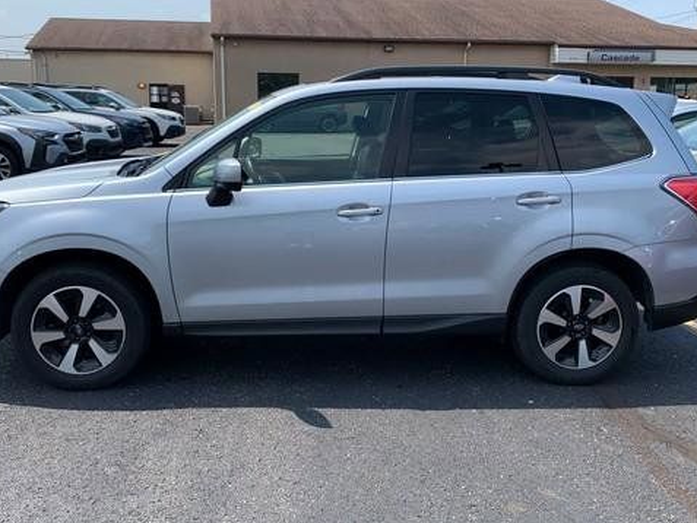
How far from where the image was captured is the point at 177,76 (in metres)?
40.2

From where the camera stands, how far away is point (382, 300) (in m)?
4.19

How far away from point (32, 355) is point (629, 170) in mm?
3524

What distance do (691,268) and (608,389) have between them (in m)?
0.85

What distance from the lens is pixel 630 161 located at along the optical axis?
4.34 metres

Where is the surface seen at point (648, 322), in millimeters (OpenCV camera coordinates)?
(1756, 353, 4430)

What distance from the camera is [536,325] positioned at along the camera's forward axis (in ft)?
14.2

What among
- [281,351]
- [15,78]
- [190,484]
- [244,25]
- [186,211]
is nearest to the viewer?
[190,484]

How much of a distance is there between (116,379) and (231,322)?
74 cm

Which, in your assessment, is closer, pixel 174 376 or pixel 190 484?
pixel 190 484

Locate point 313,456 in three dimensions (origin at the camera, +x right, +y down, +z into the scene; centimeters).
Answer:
(-17, 92, 358)

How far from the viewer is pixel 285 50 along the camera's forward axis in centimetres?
3018

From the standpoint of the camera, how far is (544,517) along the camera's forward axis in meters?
3.13

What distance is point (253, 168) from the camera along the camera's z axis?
13.7 feet

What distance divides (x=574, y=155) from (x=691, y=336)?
197cm

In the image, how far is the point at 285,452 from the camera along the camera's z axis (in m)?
3.61

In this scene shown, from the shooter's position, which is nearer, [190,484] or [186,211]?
[190,484]

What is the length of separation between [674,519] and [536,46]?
30249 mm

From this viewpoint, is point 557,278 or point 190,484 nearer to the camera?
point 190,484

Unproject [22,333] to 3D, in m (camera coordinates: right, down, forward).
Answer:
(-1.79, 0.40, 4.11)

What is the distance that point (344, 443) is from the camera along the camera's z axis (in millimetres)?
3712

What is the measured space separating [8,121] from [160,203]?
971 centimetres

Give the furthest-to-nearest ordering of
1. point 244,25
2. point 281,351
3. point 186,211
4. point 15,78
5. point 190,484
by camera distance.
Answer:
point 15,78 > point 244,25 > point 281,351 > point 186,211 > point 190,484
